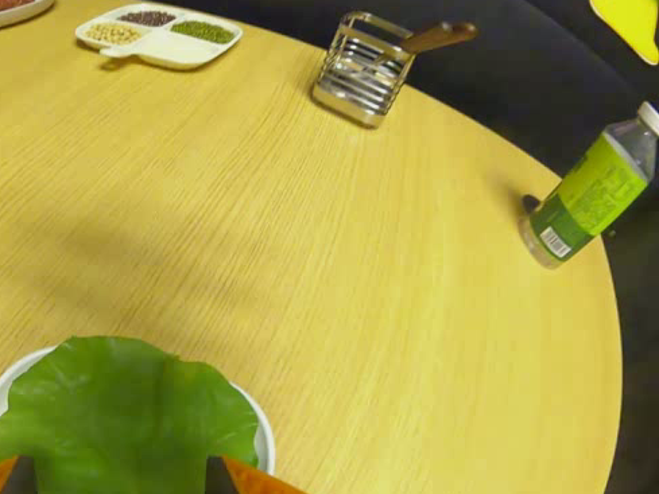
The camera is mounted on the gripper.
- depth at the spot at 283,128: 36.8 centimetres
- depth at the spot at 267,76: 42.9 centimetres
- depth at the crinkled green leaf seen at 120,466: 13.2 centimetres
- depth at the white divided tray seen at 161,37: 39.1 centimetres
